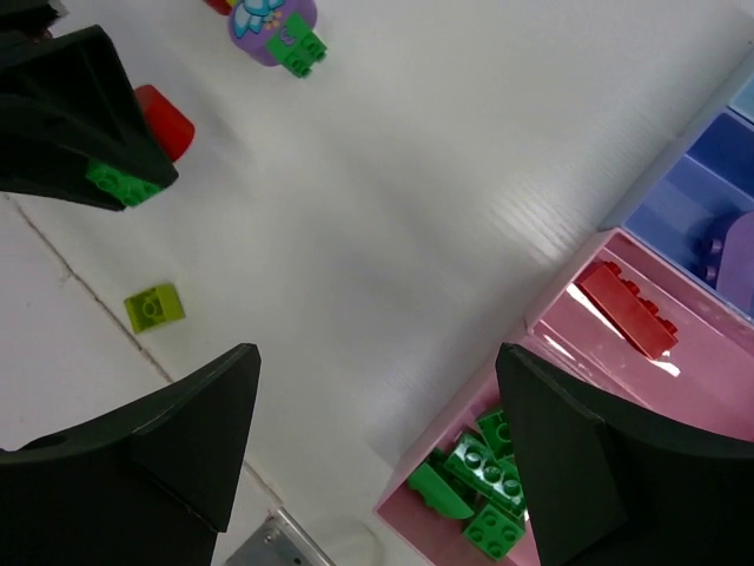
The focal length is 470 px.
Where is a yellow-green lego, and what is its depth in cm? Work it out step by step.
Location: (156, 307)
Edges: (128, 316), (178, 299)
Span in pixels = √((178 - 128)² + (316 - 299)²) = 53 px
Physical span ≈ 4.4 cm
Distance from the camera = focal length · physical span / span in pixels = 470 · 4.4 / 53 = 39.0 cm
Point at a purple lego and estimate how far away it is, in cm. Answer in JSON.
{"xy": [728, 254], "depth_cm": 26.3}
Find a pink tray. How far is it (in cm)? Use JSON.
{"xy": [700, 386], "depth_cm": 30.0}
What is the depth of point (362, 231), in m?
0.352
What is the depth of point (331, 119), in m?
0.352
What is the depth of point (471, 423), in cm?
33.4
